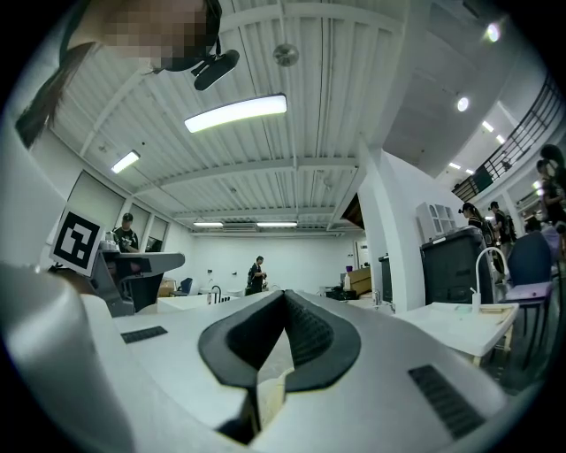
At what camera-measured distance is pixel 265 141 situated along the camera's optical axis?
1797 mm

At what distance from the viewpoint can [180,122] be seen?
133.9 cm

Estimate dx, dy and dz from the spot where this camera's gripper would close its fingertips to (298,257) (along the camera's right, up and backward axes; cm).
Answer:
(52.2, -115.0, -461.3)

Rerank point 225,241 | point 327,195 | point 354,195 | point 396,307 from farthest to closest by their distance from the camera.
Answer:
1. point 225,241
2. point 327,195
3. point 354,195
4. point 396,307

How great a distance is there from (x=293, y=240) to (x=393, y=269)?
3995mm

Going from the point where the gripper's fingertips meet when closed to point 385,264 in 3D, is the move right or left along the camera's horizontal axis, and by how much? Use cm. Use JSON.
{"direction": "right", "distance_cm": 139.4}

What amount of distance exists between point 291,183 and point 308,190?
1.510 feet

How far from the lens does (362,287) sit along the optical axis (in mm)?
2024

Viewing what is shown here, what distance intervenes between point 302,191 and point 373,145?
69.27 inches

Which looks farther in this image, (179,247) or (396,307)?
(179,247)

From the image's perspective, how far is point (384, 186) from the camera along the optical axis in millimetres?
1206

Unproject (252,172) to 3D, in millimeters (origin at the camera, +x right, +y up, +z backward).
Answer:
(-537, 877, -2129)

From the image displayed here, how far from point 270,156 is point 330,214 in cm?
224.3

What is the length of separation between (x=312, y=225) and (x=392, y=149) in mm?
3487

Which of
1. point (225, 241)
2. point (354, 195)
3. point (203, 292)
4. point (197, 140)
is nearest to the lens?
point (197, 140)

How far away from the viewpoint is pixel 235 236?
5253 mm

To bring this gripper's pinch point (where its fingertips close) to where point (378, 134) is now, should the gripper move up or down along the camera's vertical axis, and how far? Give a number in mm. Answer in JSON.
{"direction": "up", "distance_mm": 1181}

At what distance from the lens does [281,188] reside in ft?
9.498

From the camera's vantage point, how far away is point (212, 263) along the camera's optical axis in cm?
490.4

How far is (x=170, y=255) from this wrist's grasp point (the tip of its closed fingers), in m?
0.176

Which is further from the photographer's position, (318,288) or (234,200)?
(318,288)

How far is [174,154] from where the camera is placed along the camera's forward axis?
73.03 inches

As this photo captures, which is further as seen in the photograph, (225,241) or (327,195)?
(225,241)

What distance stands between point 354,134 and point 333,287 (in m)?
2.446

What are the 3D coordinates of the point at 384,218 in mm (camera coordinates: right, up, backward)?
(1075, 53, -1233)

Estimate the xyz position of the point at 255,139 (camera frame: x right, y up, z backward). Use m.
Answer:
(-0.434, 1.259, -1.760)

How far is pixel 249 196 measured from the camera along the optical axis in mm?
3239
